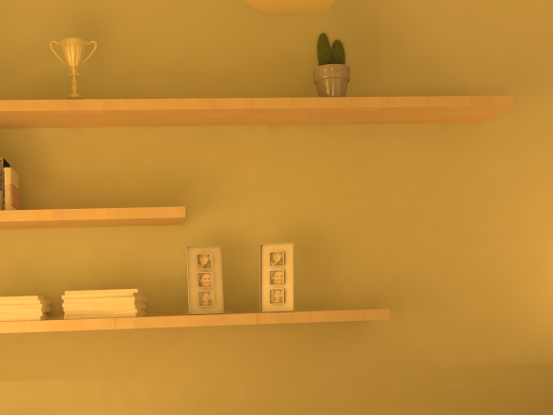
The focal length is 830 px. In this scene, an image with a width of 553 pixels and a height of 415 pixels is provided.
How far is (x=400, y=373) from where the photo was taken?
11.2ft

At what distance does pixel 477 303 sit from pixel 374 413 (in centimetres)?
63

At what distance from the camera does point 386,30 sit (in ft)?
11.7

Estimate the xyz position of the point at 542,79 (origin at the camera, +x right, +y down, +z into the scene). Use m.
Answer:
(1.12, -0.54, 3.66)

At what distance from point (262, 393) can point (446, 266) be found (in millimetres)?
925

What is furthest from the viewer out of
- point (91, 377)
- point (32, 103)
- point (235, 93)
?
point (235, 93)

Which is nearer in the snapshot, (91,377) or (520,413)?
(91,377)

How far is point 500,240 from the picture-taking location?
3548 millimetres

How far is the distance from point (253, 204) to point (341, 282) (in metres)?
0.48

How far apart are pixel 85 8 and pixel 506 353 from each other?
2229mm

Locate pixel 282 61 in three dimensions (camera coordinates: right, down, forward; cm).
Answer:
(2, -60, 349)

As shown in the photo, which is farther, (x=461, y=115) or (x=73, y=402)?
(x=461, y=115)

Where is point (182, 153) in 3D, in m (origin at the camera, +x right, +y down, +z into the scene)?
(-0.38, -0.22, 3.38)

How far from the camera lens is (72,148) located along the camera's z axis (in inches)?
130

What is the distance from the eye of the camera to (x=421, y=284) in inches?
137

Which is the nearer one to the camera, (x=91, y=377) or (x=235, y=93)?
(x=91, y=377)

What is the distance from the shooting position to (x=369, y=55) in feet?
11.6

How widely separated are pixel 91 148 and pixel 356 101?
3.48 ft

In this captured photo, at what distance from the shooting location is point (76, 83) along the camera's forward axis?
320 cm

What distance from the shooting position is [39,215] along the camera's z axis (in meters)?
2.97

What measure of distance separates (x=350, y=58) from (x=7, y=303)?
1702mm

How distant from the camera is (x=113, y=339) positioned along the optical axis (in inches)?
128

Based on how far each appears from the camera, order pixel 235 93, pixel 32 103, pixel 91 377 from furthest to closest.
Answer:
pixel 235 93, pixel 91 377, pixel 32 103
